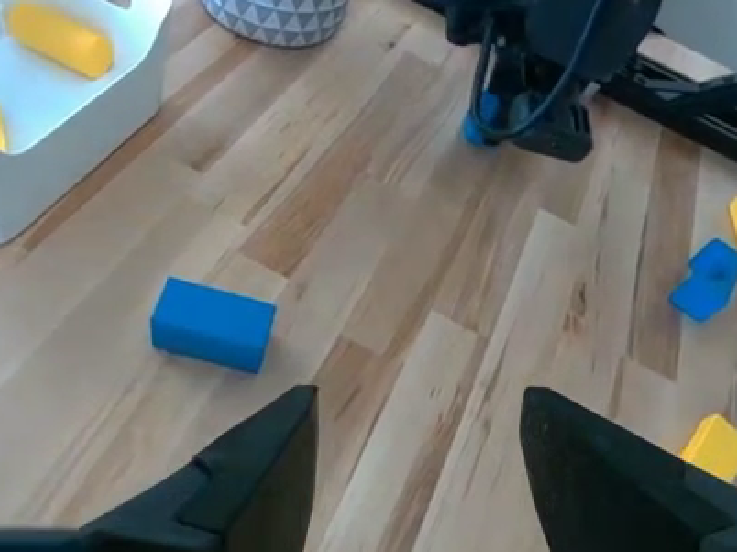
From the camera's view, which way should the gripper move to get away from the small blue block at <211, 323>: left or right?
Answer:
Right.
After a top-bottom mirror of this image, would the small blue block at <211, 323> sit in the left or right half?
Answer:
Left.
